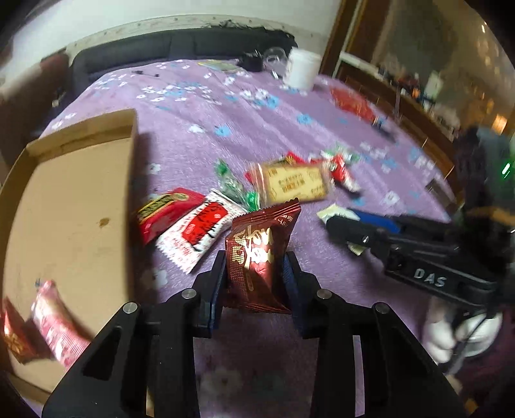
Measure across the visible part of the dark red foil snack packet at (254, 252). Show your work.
Actual span ≈ 3.2 cm
Opposite edges: (225, 249), (284, 255)
Span in the image = sqrt((284 - 225)^2 + (255 - 249)^2) = 59 px
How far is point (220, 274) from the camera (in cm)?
9.6
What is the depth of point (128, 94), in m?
0.29
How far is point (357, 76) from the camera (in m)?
0.99
